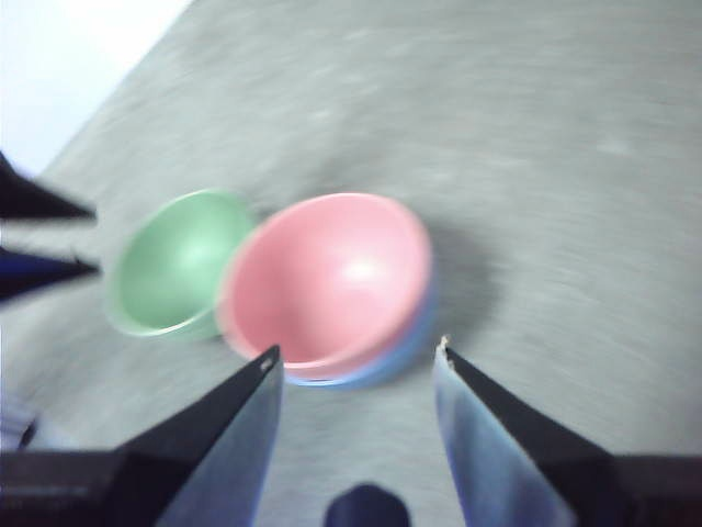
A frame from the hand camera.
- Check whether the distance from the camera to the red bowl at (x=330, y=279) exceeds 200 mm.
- yes
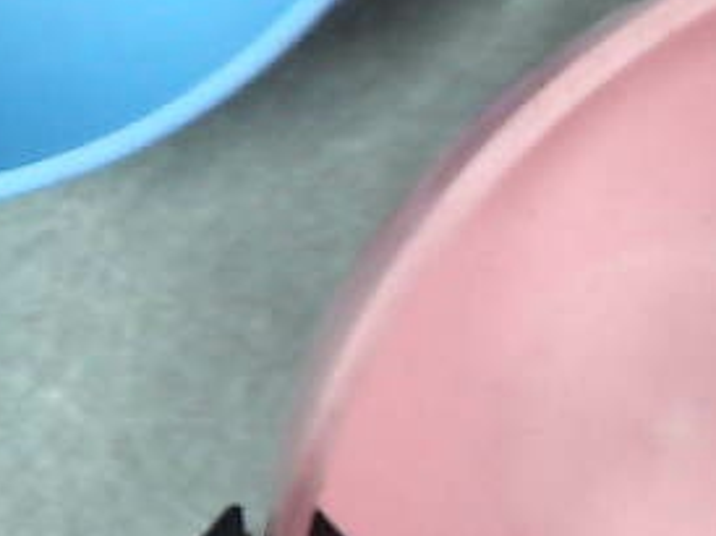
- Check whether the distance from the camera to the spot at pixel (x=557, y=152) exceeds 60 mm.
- yes
